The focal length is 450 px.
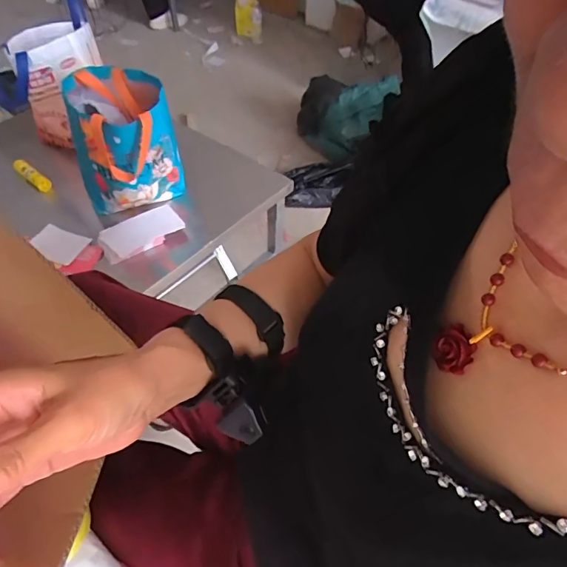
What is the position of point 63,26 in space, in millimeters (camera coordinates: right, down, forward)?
(-559, -653, 1142)

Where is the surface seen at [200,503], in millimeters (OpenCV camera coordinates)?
(-95, 252, 514)

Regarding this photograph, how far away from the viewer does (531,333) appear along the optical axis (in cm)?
19.0

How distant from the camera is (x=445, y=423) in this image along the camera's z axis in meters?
0.212

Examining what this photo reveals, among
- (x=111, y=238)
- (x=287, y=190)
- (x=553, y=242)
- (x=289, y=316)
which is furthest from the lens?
(x=287, y=190)

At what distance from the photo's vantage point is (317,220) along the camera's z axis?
1.806 meters

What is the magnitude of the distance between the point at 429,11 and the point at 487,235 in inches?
79.71

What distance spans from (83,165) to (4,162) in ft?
1.455

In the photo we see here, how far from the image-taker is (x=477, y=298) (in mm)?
209

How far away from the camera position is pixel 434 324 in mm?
230

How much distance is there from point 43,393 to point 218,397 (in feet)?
0.407

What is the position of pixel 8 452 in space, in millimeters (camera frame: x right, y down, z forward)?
(-136, 84, 222)

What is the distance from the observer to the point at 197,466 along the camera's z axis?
1.786 ft

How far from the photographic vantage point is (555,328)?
184 millimetres

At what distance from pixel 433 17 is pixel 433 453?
207.4 cm

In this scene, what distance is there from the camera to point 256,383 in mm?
337

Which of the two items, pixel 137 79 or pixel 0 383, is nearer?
pixel 0 383

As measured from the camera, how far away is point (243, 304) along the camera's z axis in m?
0.392

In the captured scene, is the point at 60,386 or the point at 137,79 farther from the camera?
the point at 137,79

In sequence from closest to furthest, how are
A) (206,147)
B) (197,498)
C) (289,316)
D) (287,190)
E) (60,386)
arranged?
(60,386), (289,316), (197,498), (287,190), (206,147)

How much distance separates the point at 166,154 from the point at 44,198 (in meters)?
0.352

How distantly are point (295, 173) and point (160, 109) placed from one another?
3.335 feet
